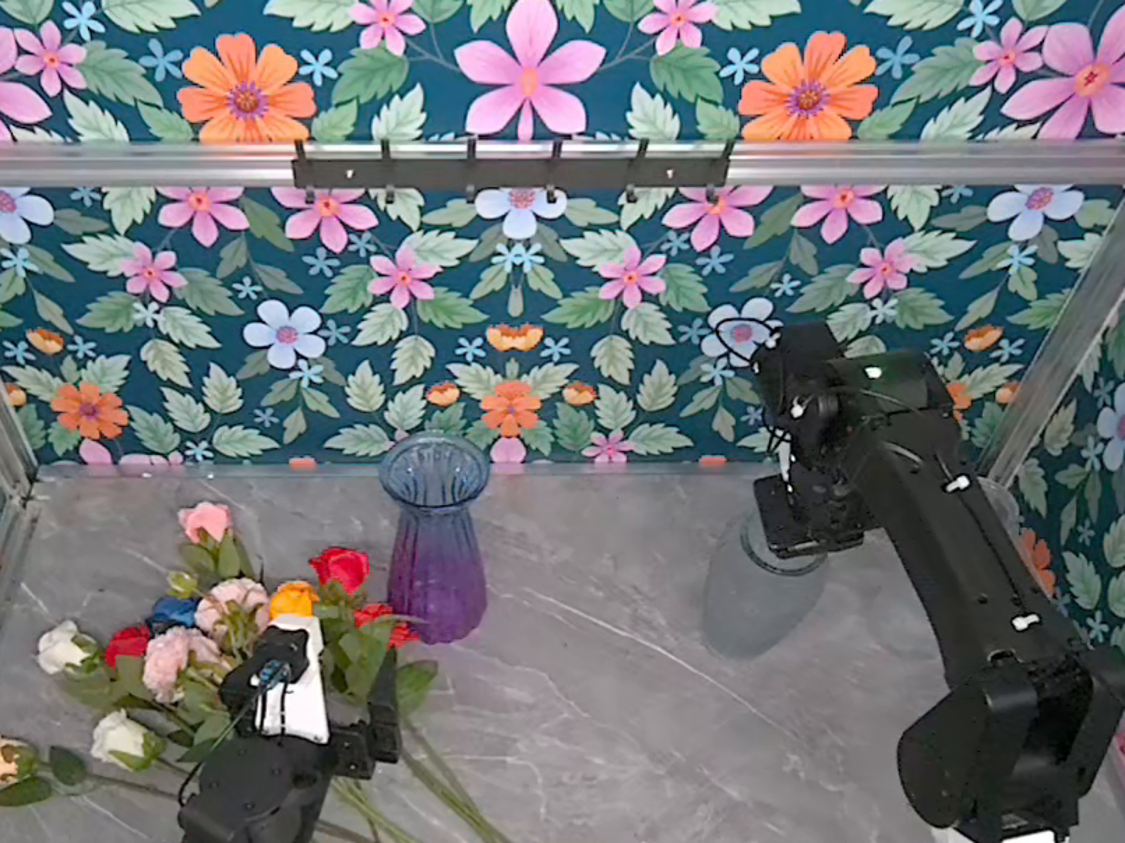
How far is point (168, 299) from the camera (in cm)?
106.9
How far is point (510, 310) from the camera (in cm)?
109.1
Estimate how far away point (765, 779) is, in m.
0.97
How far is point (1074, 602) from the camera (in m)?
1.13
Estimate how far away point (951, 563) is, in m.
0.61
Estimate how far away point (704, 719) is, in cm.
102.2
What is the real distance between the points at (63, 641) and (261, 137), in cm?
52.3
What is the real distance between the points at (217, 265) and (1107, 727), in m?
0.86
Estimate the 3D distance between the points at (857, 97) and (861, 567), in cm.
48.5
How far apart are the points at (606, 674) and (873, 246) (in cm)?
51.1
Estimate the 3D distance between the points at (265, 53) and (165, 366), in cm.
38.0
